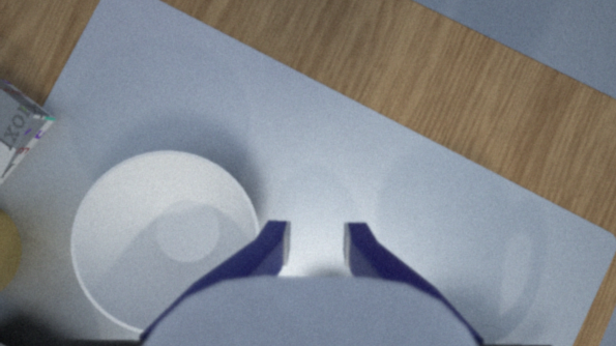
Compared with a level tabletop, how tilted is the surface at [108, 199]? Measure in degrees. 53
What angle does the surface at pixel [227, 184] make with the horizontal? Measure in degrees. 54
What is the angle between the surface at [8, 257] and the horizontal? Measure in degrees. 90
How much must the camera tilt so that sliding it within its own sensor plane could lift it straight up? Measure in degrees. 88
